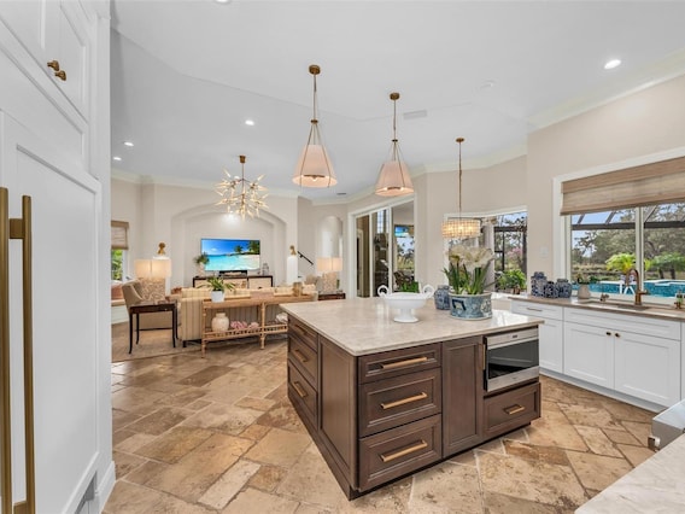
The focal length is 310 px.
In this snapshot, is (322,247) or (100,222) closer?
(100,222)

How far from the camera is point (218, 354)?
428 centimetres

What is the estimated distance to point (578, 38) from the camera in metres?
2.35

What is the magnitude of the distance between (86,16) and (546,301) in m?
4.08

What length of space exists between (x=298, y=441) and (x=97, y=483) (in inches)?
43.8

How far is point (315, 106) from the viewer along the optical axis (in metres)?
3.45

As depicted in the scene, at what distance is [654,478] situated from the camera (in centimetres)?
52

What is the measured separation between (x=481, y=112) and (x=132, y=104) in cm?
410

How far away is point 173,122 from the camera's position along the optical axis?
4.22 m

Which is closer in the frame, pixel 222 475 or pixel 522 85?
pixel 222 475

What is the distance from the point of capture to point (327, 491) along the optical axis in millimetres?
1740

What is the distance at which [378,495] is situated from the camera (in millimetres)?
1692

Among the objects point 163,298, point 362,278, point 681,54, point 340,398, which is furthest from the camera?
point 362,278

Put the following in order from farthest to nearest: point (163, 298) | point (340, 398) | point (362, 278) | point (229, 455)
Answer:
point (362, 278) > point (163, 298) > point (229, 455) > point (340, 398)

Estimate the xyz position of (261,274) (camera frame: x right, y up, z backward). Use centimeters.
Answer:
(-212, -46, -835)

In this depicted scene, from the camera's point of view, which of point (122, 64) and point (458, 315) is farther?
point (122, 64)

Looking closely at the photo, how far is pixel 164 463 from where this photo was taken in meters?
2.01

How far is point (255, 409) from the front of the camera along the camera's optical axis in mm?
2701

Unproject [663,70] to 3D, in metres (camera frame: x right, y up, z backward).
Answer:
(2.82, 1.63, -2.62)

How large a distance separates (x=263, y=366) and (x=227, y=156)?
3685 mm

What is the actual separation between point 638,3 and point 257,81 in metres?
2.97

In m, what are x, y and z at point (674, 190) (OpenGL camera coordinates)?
(2.94, 0.59, -2.63)

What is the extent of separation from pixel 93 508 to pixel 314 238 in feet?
27.0
